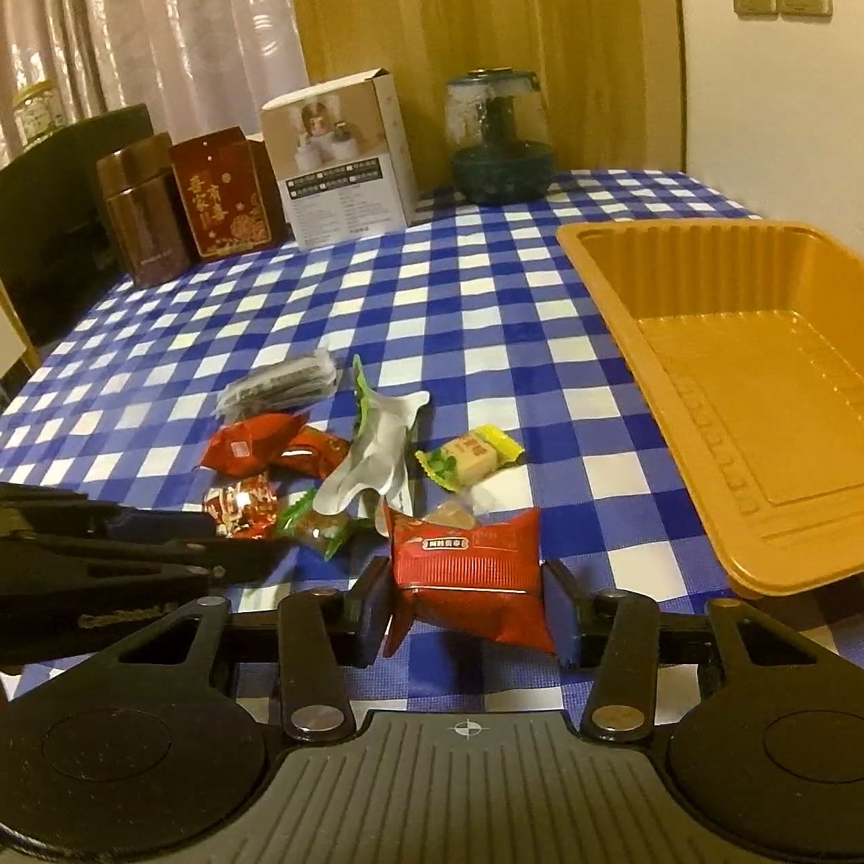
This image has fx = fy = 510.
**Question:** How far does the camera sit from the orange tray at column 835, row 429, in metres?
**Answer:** Close to 0.235 m.

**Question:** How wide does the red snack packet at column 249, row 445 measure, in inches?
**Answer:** Approximately 1.1 in.

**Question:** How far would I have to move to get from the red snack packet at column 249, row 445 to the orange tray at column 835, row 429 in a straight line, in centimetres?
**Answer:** My estimate is 32.6 cm.

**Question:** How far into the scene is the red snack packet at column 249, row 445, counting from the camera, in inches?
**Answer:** Its depth is about 10.2 in.

